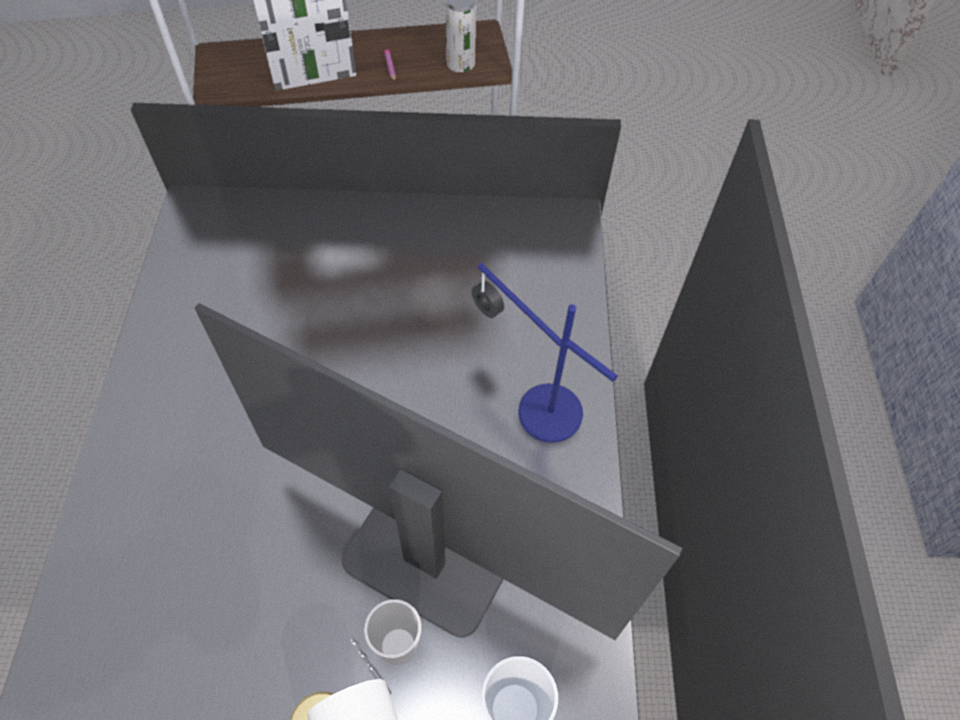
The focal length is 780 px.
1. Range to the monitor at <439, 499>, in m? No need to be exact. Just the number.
0.89
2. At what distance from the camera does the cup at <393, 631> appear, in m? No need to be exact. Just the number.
1.07
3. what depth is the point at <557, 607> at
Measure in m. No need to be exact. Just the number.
1.01
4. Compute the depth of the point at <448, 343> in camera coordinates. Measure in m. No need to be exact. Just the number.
1.33
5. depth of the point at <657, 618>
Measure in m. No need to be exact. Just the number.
1.81
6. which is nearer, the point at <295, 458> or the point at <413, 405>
point at <295, 458>
